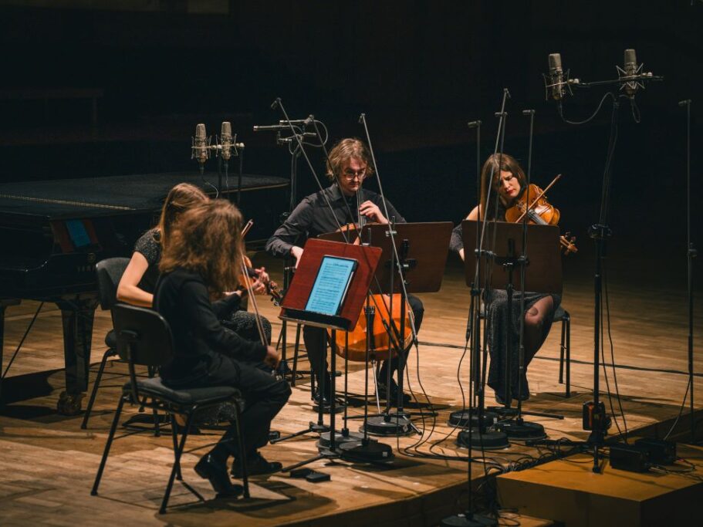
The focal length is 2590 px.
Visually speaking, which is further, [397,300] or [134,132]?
[134,132]

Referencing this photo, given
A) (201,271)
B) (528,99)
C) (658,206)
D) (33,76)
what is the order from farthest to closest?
(528,99) > (658,206) > (33,76) > (201,271)

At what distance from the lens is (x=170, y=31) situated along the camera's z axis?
88.6ft

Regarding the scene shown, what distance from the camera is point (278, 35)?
29439 mm

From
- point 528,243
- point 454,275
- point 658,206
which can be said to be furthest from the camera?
point 658,206

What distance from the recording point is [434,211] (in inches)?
886

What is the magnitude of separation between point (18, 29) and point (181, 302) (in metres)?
16.1

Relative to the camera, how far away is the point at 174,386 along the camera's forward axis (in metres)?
8.42

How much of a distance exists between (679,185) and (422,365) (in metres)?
16.9

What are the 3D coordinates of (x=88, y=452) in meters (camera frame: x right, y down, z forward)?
(-0.98, 0.71, 9.65)

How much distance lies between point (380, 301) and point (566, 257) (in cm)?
977

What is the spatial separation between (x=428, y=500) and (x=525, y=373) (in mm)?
2241

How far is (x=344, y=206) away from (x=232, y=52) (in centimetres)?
1542

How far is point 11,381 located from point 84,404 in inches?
33.5

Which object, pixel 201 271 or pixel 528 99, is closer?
pixel 201 271

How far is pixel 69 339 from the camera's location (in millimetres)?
10760

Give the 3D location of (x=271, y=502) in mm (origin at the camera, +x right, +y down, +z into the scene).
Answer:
(-264, 786, 8493)

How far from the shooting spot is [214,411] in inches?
352

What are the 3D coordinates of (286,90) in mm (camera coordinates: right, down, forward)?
(-697, -1859, 27814)

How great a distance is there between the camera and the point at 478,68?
108 ft

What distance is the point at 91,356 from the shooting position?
13206 mm

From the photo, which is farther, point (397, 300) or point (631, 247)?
point (631, 247)

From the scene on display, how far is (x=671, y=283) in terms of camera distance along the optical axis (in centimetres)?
1824
